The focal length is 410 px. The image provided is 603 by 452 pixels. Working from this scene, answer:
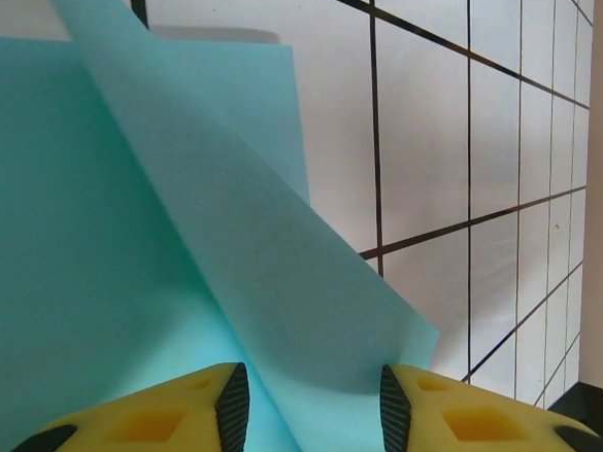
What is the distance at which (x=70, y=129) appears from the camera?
0.089 meters

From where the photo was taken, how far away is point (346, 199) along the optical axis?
160mm

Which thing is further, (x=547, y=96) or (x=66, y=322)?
(x=547, y=96)

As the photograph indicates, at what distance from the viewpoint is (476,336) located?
0.268 metres

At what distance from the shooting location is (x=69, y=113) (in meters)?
0.089

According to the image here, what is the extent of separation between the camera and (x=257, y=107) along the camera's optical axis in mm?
126

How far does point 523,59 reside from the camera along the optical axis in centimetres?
31.1

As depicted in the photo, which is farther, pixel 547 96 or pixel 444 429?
pixel 547 96

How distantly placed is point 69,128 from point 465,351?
0.248 meters

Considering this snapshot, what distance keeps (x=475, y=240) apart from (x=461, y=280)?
0.101ft

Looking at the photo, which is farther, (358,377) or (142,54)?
(358,377)

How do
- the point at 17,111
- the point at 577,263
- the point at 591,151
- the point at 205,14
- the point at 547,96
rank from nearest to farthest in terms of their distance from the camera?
the point at 17,111 → the point at 205,14 → the point at 547,96 → the point at 577,263 → the point at 591,151

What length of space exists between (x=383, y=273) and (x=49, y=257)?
0.132 m

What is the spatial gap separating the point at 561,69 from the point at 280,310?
42.3cm

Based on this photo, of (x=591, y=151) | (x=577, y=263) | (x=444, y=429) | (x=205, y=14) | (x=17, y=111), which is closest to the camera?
(x=444, y=429)

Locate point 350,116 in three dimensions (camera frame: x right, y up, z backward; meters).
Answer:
(0.019, 0.043, -0.160)

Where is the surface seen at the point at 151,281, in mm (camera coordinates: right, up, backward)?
(-38, -14, -104)

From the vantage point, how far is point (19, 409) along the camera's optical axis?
8.4cm

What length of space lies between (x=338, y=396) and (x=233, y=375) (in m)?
0.051

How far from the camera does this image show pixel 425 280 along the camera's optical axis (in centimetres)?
21.1

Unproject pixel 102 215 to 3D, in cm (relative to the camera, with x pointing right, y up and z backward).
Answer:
(-4.6, 0.2, -9.4)

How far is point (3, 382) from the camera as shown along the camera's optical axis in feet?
0.269

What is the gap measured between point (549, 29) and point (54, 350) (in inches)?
17.33
